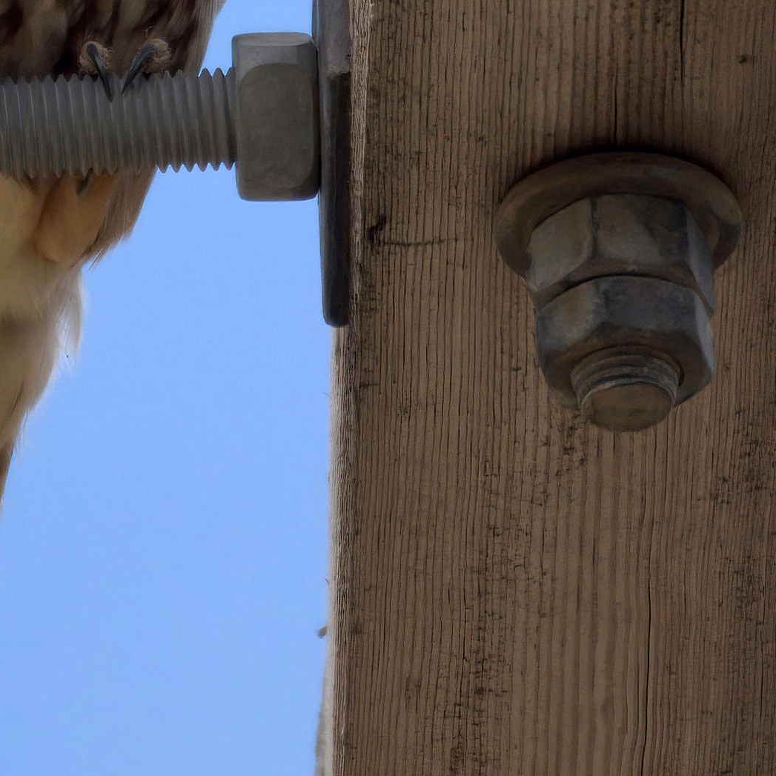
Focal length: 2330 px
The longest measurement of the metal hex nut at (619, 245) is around 1.3 inches.
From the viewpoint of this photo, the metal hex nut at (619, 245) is 17.4 inches away.
